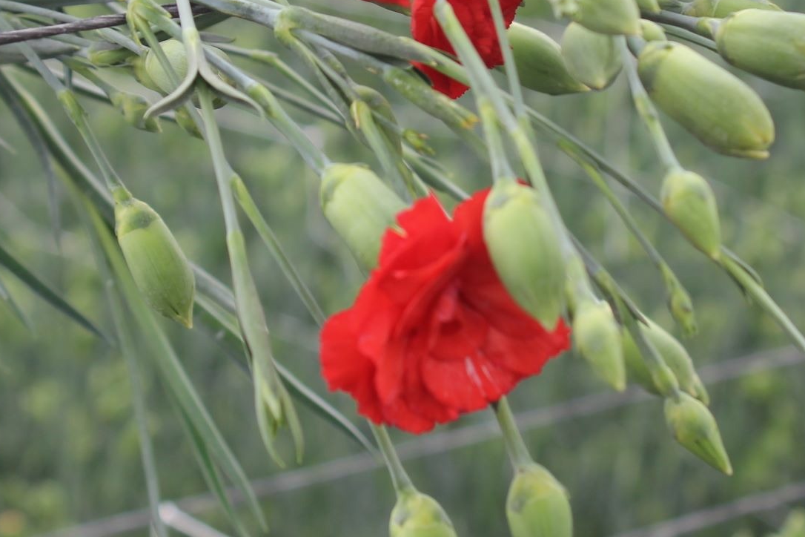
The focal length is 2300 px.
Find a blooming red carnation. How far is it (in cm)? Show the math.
Pixel: (434, 325)
Edge pixels: (375, 421), (486, 193)
Span in pixels = √((486 - 375)² + (421 - 193)²) = 254 px
Real span ≈ 4.8 cm
Distance = focal length · real span / span in pixels = 2300 · 4.8 / 254 = 43.5 cm
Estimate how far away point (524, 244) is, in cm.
41.3
